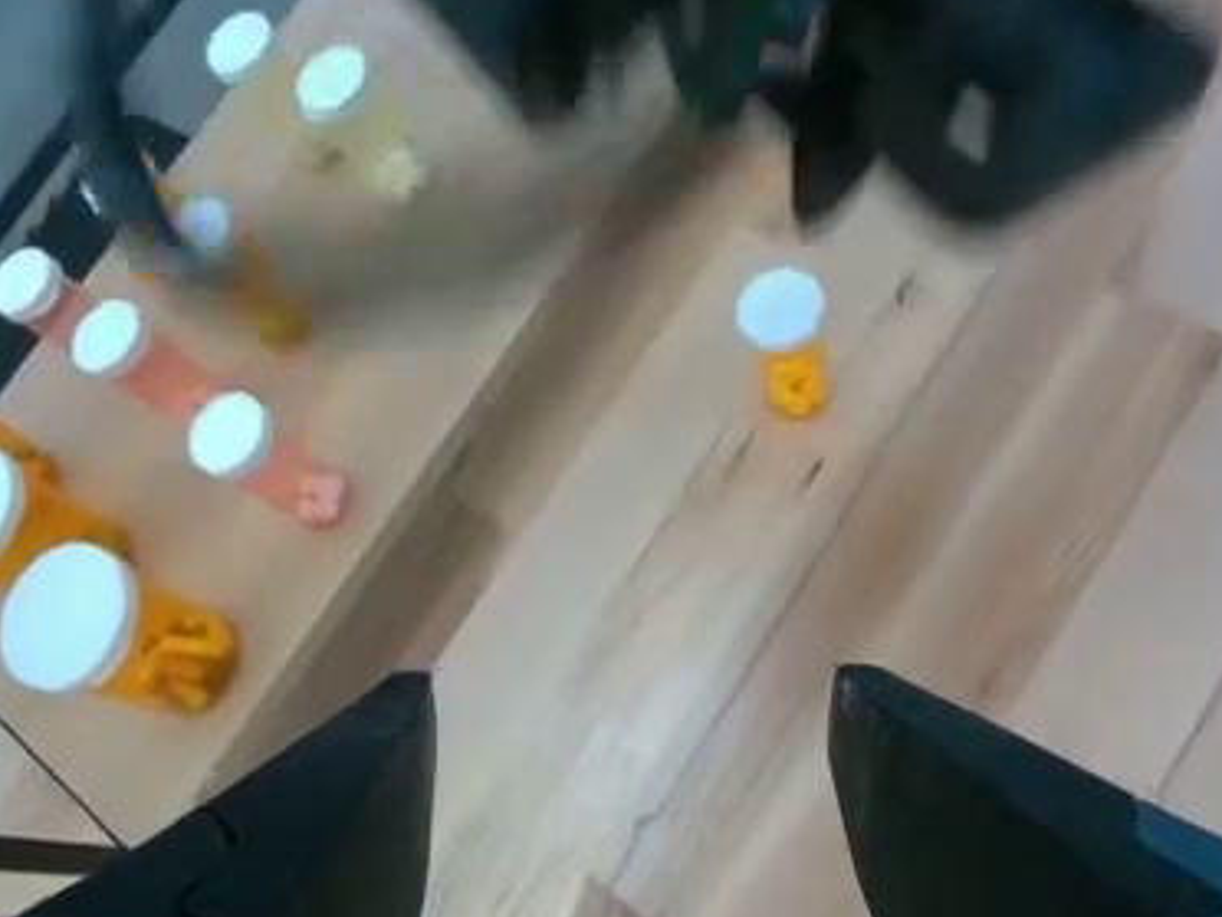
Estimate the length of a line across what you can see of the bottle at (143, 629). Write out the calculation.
Actual size ≈ 7.7 cm
Edge pixels: (5, 608), (238, 644)
Size in pixels = sqrt((238 - 5)^2 + (644 - 608)^2) = 236 px
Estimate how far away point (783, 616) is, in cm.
36.4
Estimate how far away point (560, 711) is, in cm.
37.7
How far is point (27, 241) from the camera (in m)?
1.775
